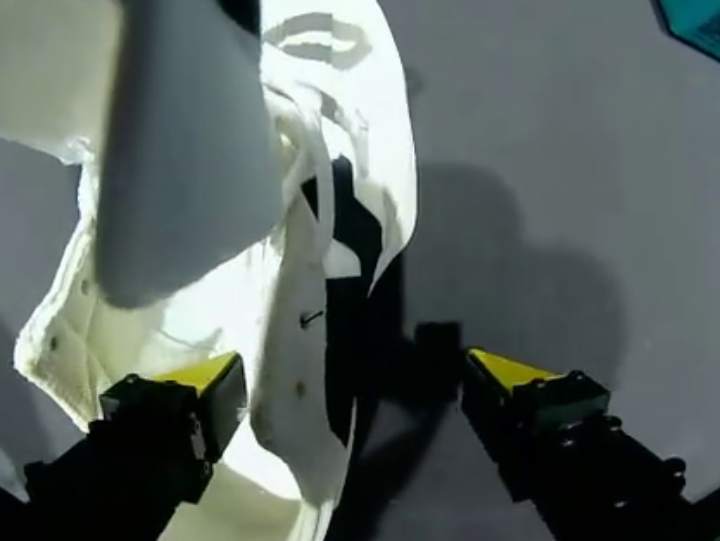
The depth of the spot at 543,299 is 0.171 meters.
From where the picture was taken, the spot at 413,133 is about 0.170 meters away.
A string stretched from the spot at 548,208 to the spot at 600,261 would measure 0.044 meters.
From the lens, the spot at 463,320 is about 0.173 meters away.
